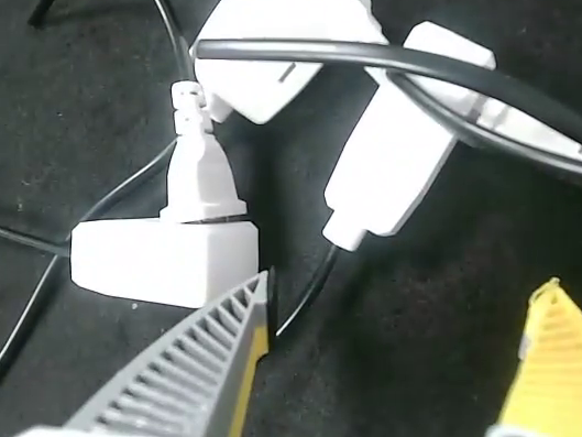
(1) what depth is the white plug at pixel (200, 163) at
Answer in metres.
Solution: 0.131 metres
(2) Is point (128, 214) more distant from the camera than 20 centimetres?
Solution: No
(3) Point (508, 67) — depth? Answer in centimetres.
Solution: 13.5 centimetres
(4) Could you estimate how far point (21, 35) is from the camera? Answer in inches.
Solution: 7.7 inches
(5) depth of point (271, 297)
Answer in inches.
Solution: 4.8 inches
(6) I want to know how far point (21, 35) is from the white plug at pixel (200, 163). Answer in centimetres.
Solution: 11.9 centimetres
